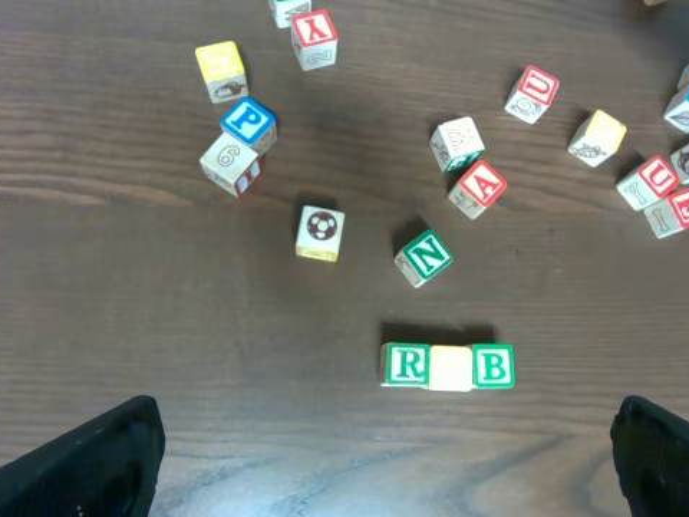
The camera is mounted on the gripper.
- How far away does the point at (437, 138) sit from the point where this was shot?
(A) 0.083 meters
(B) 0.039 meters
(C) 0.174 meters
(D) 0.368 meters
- D
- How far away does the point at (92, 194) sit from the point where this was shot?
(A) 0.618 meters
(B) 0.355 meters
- B
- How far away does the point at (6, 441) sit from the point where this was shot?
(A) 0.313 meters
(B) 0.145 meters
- A
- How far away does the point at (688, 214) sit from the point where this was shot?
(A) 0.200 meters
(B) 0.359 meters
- B
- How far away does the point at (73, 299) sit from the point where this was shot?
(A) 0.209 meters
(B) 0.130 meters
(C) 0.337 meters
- C
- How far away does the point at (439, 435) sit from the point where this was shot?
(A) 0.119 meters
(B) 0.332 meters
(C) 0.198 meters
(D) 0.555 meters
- B
